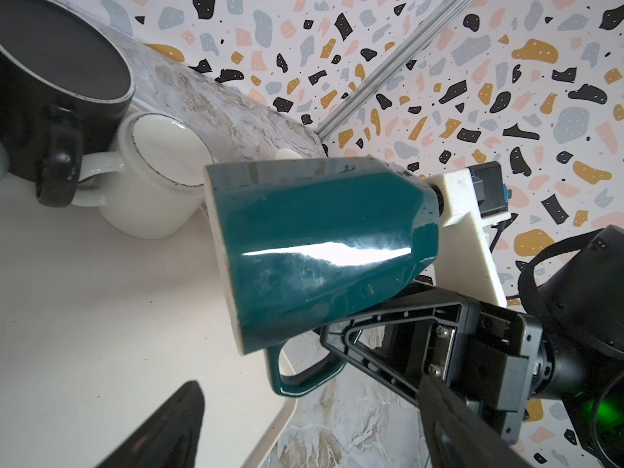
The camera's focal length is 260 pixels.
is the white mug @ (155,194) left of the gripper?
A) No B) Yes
B
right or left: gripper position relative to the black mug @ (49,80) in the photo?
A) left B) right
B
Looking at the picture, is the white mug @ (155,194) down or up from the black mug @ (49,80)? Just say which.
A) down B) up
A
